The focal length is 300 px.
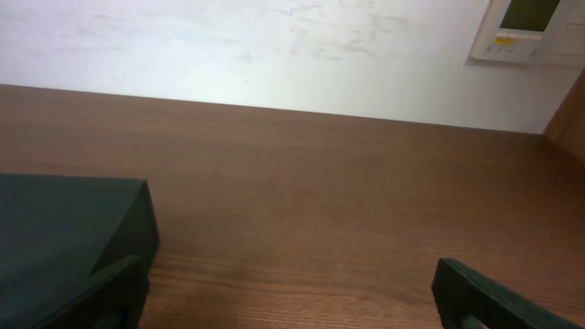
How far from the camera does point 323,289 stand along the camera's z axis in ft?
0.910

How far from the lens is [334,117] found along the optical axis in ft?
1.994

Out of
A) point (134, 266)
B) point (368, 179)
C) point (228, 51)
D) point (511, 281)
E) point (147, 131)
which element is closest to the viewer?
point (134, 266)

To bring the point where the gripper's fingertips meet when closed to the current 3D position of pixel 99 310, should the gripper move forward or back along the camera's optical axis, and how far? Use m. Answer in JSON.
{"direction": "back", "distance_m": 0.023}

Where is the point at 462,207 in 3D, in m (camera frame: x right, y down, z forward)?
(0.232, 0.060, 0.396)

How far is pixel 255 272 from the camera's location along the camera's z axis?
285 mm

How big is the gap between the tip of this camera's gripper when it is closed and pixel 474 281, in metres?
0.052

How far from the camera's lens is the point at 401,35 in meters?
0.531

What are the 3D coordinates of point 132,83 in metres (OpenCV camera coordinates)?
(-0.318, -0.161, 0.595)

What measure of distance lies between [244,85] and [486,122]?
507 mm

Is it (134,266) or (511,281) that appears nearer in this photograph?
(134,266)

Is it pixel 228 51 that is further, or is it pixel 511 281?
pixel 228 51

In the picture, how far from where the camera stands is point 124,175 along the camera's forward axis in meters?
0.394

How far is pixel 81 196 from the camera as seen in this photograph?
23.3cm

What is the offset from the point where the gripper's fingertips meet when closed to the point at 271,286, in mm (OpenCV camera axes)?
(-16, 79, 180)

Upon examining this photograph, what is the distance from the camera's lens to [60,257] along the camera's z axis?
0.185 meters

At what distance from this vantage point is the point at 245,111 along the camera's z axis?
1.958ft

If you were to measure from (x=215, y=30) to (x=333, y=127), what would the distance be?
280mm

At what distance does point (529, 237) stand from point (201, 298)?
0.386 m

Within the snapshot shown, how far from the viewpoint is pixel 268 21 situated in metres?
0.528

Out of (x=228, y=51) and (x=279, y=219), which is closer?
(x=279, y=219)

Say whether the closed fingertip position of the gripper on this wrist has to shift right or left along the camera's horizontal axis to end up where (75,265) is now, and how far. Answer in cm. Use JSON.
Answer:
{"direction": "left", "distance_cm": 13.2}

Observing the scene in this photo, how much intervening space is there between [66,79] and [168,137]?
0.302 meters

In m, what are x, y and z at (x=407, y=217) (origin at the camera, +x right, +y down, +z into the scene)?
(0.148, 0.067, 0.372)

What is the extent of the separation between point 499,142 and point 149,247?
0.634 m

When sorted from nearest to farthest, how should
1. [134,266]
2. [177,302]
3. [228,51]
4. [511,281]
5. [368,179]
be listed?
[134,266] < [177,302] < [511,281] < [368,179] < [228,51]

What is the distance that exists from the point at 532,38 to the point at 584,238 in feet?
1.127
